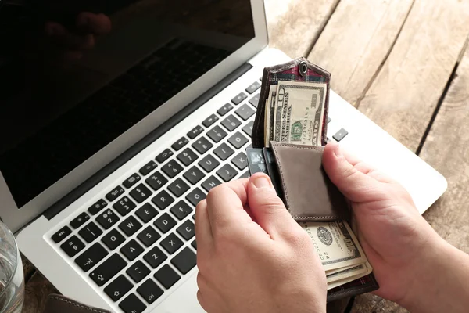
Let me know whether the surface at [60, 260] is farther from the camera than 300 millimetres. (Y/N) Y
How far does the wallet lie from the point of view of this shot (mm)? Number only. 644
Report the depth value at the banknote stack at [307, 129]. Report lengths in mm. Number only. 669
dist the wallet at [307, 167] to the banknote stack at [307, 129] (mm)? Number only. 38
